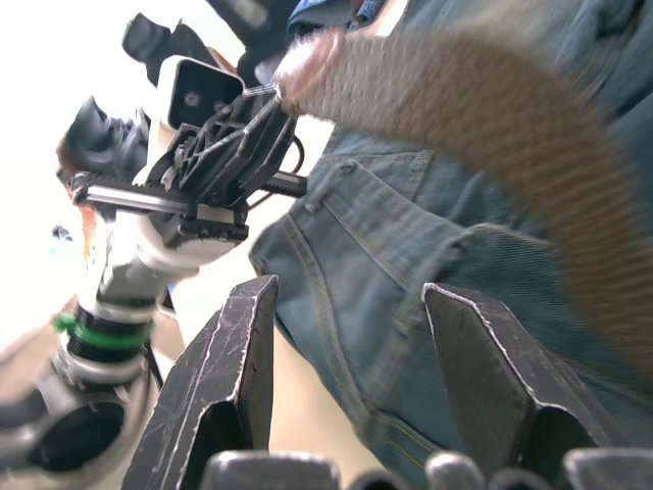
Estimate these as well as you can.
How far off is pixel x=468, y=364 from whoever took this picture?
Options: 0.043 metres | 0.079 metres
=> 0.079 metres
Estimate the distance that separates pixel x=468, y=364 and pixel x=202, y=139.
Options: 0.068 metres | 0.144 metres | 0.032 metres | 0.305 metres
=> 0.144 metres
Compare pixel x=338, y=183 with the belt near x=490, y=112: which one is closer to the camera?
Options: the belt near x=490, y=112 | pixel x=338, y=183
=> the belt near x=490, y=112
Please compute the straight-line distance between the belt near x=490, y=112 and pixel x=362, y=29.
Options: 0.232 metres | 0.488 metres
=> 0.488 metres
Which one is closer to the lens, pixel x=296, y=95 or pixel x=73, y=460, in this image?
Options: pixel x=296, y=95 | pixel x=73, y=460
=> pixel x=296, y=95
